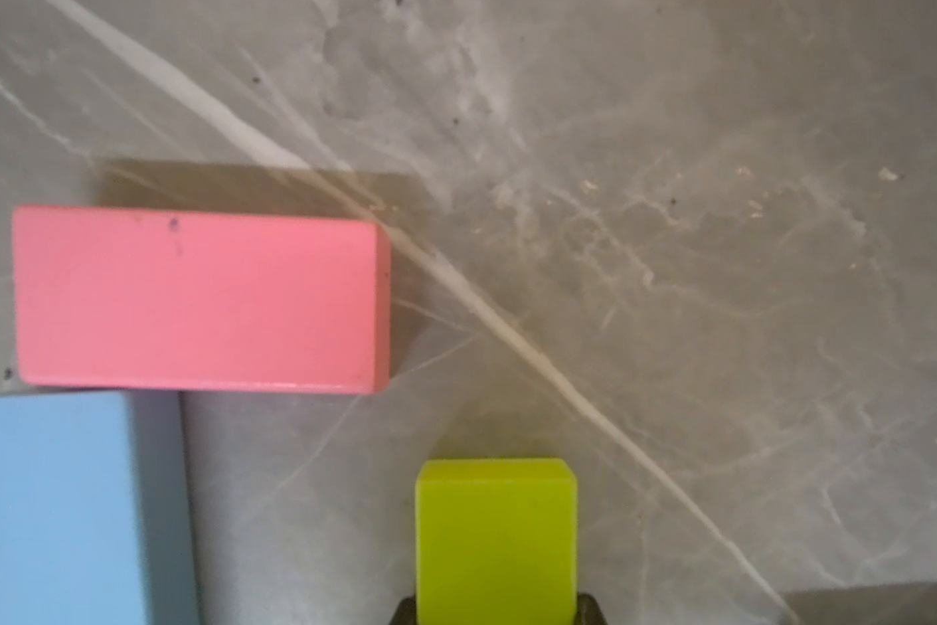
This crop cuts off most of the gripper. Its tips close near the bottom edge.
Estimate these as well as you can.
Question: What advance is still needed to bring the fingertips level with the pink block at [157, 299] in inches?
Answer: 0.4 in

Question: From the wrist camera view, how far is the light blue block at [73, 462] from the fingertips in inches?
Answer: 3.3 in

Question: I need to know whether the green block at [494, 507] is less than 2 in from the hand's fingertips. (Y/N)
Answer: Y

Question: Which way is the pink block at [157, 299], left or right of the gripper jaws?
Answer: left

